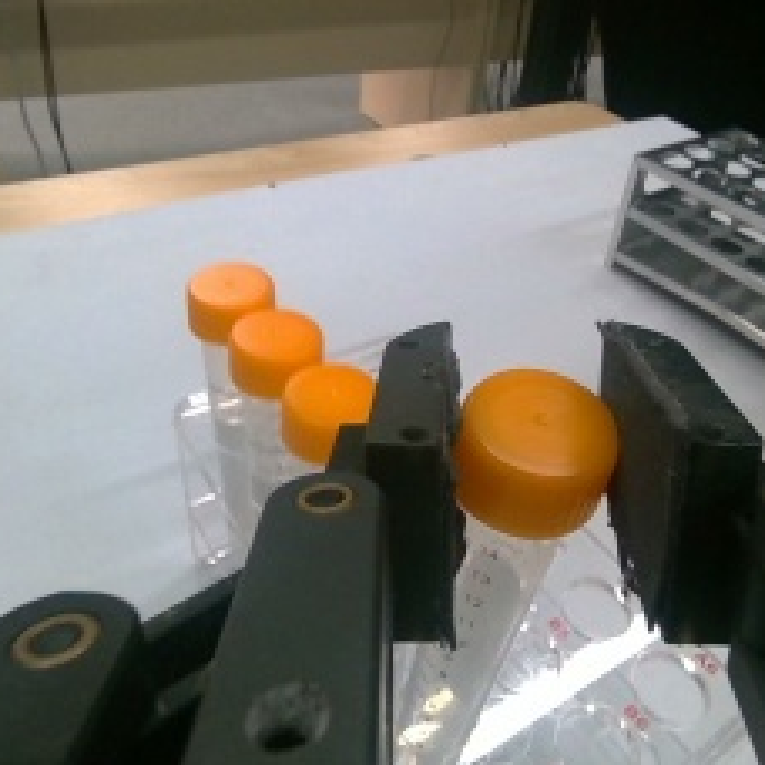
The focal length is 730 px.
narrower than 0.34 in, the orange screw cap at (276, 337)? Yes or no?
No
